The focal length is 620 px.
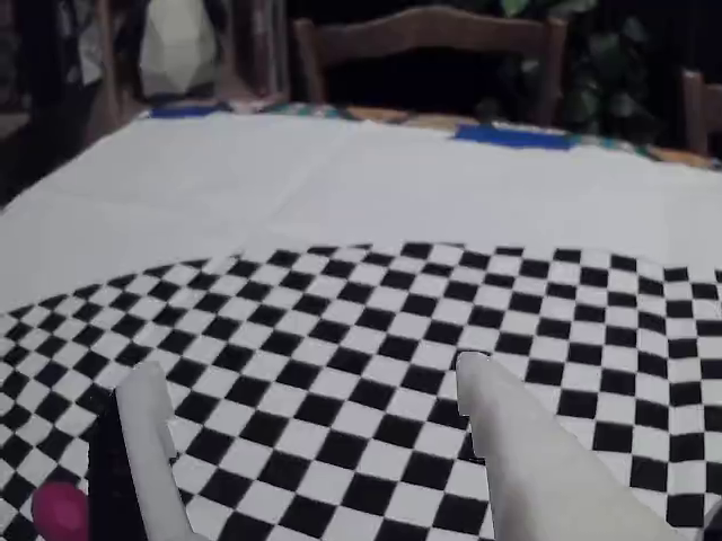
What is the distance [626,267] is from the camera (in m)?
0.393

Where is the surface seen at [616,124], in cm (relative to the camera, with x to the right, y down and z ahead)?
(36.1, -24.2, 98.4)

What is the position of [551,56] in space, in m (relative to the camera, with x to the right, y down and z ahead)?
(0.194, -0.279, 0.765)

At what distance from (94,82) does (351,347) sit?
1018mm

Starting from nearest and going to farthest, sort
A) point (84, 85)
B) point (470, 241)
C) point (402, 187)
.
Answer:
point (470, 241)
point (402, 187)
point (84, 85)

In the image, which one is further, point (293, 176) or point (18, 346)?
point (293, 176)

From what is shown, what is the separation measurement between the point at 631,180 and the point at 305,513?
0.401 m

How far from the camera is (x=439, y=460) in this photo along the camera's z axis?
0.264m

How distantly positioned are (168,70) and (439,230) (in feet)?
3.274

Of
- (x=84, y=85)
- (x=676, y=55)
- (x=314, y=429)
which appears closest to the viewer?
(x=314, y=429)

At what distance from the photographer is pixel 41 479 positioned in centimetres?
23.9

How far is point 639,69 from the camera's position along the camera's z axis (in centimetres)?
92.7

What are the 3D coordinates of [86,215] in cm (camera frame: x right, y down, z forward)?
(-28.0, -4.4, 47.5)

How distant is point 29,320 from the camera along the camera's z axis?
0.347 meters

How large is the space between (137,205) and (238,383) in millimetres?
255

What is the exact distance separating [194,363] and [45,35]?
938 millimetres

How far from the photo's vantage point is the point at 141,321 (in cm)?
35.1

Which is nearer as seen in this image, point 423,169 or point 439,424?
point 439,424

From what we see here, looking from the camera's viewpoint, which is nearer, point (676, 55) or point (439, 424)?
point (439, 424)

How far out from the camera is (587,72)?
0.943 meters

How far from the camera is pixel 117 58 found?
1211mm

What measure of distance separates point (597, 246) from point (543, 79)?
442 mm

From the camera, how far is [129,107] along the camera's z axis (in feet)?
4.174
